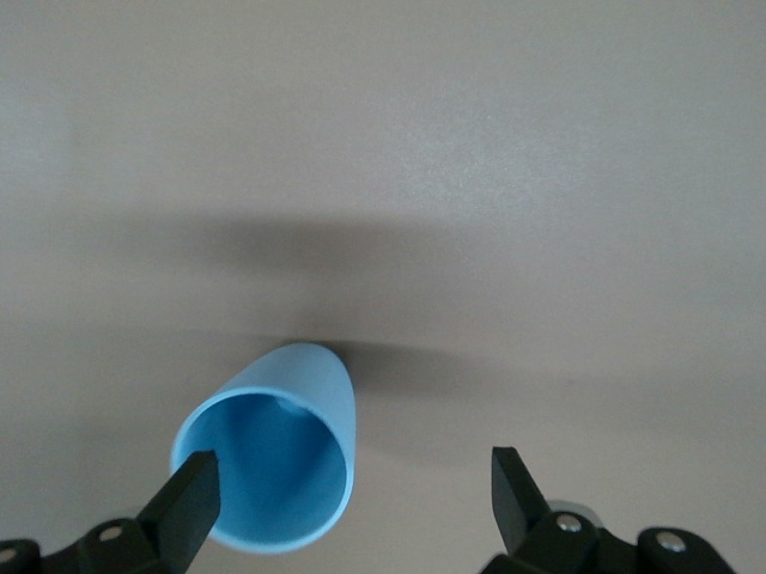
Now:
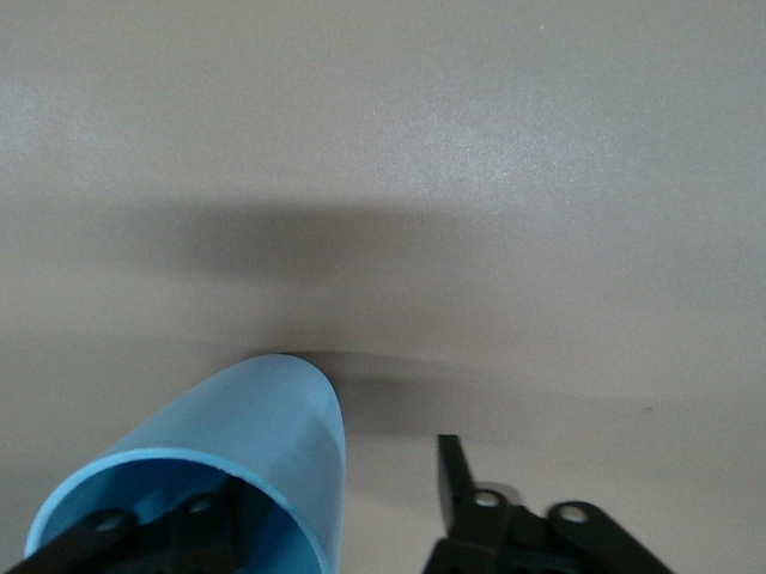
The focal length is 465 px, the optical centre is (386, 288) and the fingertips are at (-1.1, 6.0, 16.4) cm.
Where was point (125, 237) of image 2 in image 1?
[164, 246]
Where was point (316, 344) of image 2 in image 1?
[329, 333]
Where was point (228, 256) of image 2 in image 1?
[258, 265]
